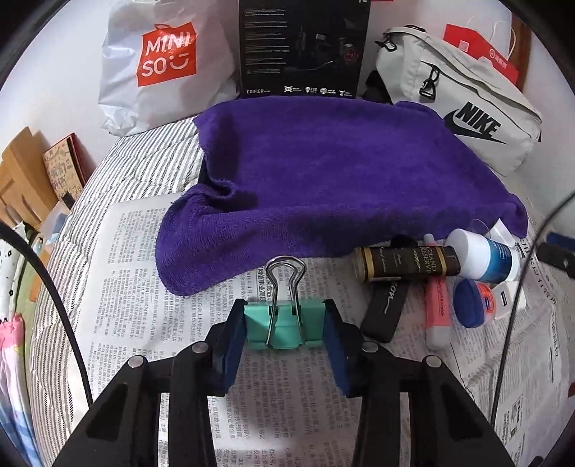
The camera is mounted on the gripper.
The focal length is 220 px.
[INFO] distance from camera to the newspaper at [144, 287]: 12.8 cm
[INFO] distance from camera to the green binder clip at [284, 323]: 10.7 cm
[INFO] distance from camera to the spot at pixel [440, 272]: 11.7 cm
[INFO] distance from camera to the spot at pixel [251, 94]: 31.4 cm
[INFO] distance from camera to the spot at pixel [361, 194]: 17.6 cm
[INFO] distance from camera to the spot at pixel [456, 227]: 15.1 cm
